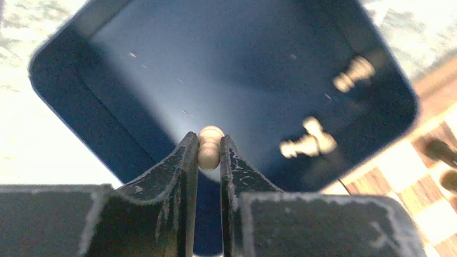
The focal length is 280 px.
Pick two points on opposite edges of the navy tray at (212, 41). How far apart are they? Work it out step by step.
Actual span ≈ 22.2 cm
Edge pixels: (29, 71), (400, 71)
Span in pixels = 400 - 29 = 371 px
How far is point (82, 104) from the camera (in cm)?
20.2
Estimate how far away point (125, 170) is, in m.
0.193
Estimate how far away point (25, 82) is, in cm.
22.6
